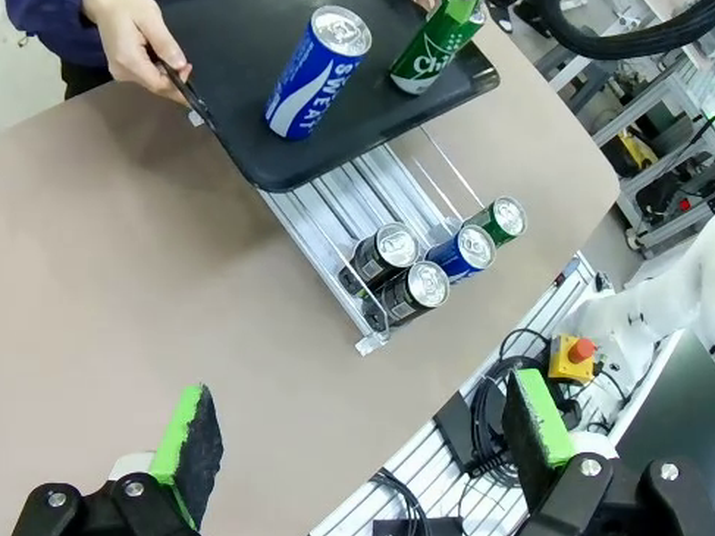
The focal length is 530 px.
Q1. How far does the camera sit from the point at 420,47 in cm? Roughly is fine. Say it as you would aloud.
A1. Fifty-one centimetres

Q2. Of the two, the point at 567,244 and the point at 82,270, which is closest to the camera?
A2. The point at 82,270

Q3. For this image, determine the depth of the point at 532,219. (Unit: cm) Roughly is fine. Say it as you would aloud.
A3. Eighty-five centimetres

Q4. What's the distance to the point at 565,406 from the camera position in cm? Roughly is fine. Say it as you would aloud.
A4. Eighty-nine centimetres

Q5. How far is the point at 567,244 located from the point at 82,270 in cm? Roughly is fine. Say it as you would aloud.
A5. Seventy-five centimetres

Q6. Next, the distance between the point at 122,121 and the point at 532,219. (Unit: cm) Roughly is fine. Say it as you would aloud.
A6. Sixty-four centimetres

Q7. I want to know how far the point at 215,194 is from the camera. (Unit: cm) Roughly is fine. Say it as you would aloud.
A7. Sixty-three centimetres

